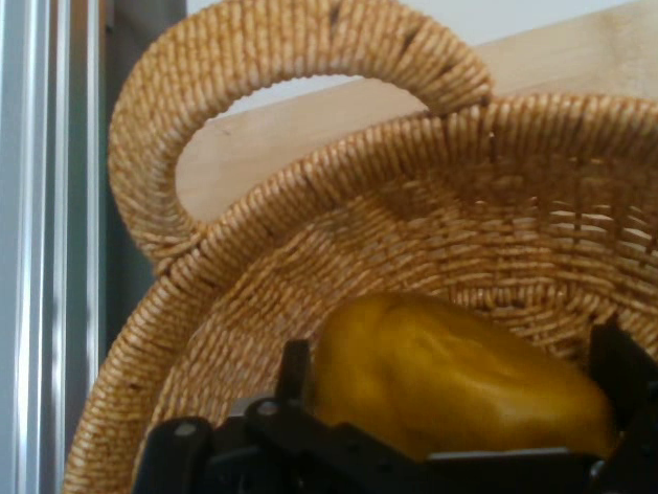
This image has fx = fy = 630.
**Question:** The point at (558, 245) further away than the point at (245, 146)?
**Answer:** No.

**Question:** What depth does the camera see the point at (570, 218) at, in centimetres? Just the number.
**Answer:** 19.7

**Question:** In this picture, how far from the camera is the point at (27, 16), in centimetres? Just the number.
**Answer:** 45.2

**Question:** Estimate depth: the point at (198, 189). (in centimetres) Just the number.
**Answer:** 29.1

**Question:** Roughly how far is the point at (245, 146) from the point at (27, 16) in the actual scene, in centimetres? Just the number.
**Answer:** 26.9

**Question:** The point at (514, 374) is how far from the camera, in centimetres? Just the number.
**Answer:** 15.0

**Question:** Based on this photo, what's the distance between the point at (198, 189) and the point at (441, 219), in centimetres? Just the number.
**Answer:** 12.7

